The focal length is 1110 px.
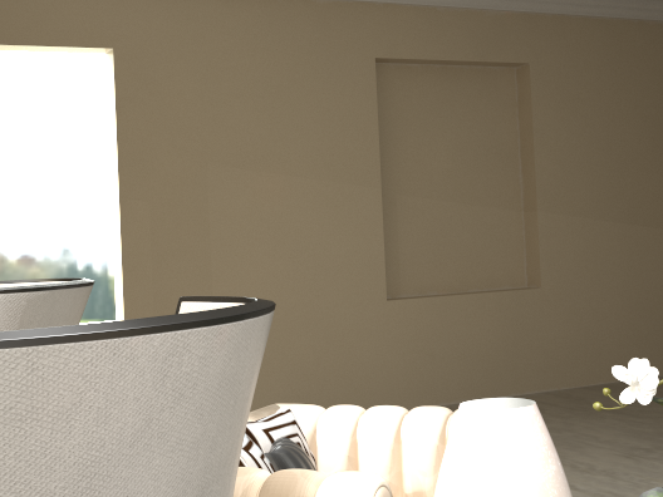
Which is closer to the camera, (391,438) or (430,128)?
(391,438)

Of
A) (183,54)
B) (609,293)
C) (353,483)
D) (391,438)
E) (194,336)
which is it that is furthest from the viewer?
(609,293)

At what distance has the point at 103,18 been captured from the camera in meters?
5.45

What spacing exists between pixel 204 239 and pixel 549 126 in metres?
2.25

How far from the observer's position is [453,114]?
21.2 feet

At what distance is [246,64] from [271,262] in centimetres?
104

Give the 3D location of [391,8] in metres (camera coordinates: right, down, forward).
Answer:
(0.33, -1.34, 6.12)

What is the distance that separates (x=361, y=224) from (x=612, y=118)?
1.86 m

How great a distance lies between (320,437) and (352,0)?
3.72 m

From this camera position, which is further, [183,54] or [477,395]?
[477,395]

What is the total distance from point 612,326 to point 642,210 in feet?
2.50

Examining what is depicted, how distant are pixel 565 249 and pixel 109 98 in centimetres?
281

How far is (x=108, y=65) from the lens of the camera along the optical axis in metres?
5.55

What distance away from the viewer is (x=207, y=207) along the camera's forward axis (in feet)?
18.6

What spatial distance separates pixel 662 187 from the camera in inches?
273

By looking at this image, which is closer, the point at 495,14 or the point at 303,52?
the point at 303,52

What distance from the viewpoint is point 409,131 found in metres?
6.33

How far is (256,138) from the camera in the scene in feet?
19.0

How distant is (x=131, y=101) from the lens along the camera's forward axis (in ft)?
18.1

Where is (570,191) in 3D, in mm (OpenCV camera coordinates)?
(1441, -344, 6621)

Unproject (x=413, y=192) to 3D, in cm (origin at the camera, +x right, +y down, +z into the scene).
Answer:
(47, -32, 633)

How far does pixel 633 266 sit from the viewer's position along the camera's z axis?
22.4 ft

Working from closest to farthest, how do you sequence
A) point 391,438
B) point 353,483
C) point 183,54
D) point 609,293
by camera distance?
point 353,483, point 391,438, point 183,54, point 609,293
